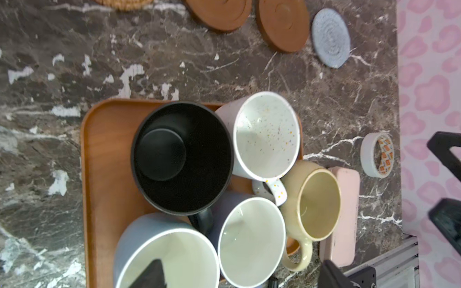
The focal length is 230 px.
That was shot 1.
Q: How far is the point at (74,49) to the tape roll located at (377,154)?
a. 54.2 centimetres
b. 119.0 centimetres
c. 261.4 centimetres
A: a
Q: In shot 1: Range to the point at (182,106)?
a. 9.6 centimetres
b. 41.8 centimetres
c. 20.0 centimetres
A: c
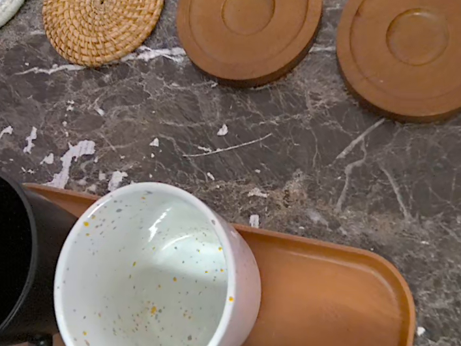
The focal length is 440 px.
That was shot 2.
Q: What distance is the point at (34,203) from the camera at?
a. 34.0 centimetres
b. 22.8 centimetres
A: b
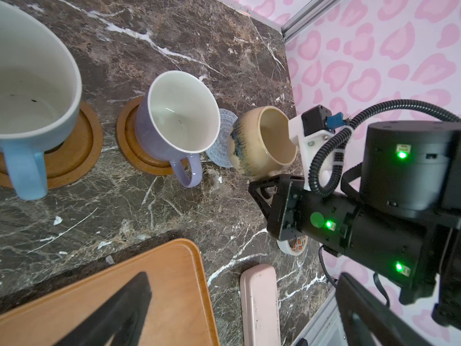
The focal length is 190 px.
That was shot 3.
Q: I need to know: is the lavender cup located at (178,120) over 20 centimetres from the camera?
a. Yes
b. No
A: a
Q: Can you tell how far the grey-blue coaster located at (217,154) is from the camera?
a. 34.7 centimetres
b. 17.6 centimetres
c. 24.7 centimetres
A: a
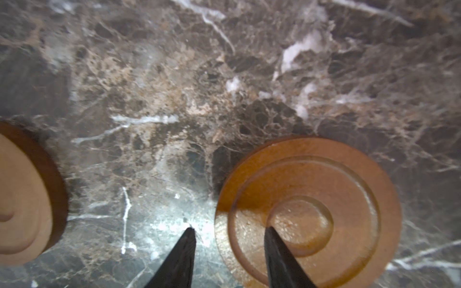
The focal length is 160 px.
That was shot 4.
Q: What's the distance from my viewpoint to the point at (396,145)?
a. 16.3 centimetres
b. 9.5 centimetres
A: b
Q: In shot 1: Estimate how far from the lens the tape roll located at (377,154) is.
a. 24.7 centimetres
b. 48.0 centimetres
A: b
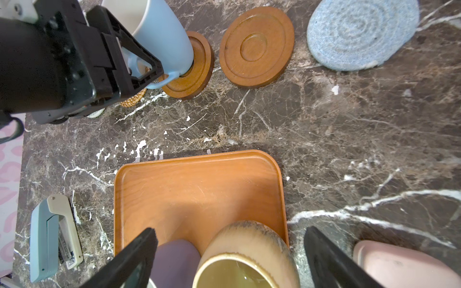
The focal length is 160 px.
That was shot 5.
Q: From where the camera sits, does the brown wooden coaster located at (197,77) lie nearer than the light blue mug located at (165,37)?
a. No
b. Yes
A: a
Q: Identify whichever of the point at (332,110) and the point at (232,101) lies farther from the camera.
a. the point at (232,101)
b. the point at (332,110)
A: a
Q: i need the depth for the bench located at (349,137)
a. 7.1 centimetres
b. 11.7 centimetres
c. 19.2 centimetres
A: c
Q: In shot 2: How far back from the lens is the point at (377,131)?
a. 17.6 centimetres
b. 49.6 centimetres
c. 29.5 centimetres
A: c
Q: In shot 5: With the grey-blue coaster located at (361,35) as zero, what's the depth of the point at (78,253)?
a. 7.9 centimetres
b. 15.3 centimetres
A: b
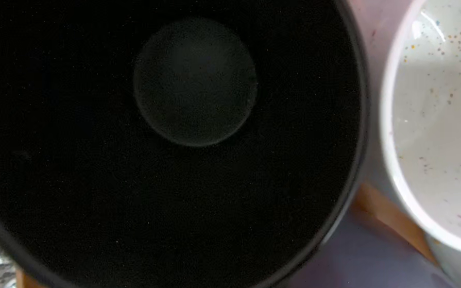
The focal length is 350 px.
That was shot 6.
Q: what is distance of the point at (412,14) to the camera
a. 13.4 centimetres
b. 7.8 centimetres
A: b
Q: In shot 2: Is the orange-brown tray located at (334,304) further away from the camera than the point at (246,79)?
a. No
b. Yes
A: a
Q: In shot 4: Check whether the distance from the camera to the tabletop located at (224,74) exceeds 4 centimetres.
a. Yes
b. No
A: a
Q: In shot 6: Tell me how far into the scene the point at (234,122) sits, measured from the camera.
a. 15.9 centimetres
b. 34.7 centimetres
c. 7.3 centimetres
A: a
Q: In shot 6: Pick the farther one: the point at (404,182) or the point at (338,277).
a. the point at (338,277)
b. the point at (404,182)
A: a
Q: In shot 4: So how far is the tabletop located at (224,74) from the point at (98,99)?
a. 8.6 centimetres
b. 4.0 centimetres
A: a
